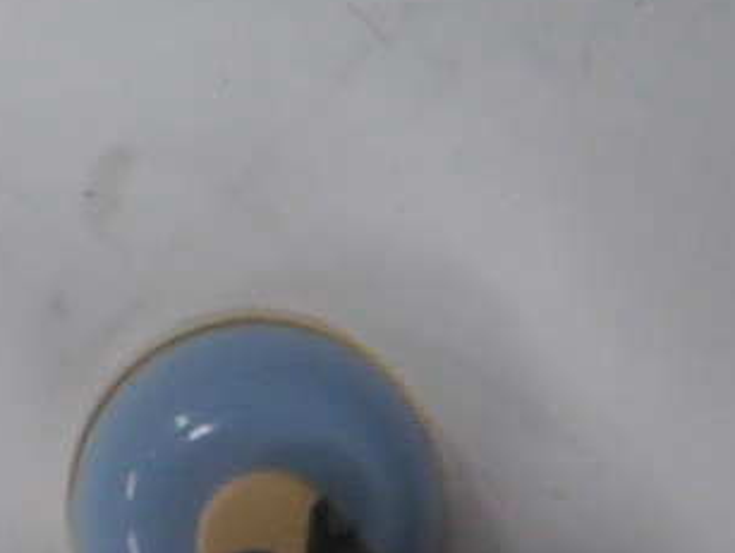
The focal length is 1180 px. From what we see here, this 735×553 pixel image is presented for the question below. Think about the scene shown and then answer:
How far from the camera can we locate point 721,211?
219 millimetres

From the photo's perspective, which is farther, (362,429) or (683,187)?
(683,187)

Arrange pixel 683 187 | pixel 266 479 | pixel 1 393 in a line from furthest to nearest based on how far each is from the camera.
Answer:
pixel 683 187 → pixel 1 393 → pixel 266 479

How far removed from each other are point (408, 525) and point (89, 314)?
0.220 ft

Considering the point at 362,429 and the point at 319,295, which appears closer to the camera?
the point at 362,429

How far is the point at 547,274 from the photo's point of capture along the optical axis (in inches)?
8.40

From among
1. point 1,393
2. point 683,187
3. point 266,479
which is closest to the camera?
point 266,479

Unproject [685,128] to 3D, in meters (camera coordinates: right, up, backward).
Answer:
(0.057, 0.026, -0.218)

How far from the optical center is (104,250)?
201 millimetres

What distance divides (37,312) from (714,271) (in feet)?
0.396

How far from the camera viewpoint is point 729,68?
0.722 ft

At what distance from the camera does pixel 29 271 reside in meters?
0.199

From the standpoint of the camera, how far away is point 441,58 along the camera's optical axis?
0.695 ft

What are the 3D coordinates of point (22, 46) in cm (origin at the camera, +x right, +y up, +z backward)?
(-5.9, 3.9, -20.0)

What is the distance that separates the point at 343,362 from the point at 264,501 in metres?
0.026

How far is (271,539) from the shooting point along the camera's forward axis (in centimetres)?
16.1

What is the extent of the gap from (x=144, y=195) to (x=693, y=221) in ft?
0.322

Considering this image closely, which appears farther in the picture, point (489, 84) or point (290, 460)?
point (489, 84)

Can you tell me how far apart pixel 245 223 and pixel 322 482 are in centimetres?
5.7

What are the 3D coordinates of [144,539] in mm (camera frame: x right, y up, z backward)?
(-32, -38, -168)

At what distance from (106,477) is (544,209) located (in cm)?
9.2

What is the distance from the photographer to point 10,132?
199 millimetres

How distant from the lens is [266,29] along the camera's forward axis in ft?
0.680
